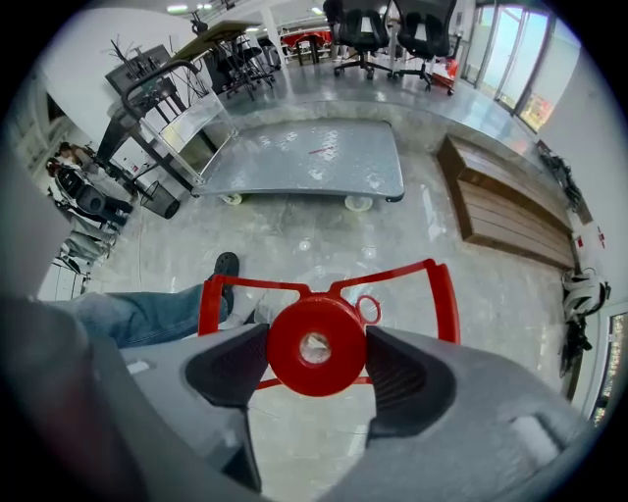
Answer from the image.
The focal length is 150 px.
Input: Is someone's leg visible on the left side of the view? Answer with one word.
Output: Yes
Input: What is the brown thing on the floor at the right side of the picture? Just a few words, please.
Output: Wooden steps
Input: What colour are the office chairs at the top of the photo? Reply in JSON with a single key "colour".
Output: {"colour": "black"}
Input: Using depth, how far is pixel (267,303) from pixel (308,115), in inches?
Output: 44.1 inches.
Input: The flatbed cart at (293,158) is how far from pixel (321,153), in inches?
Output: 5.1 inches.
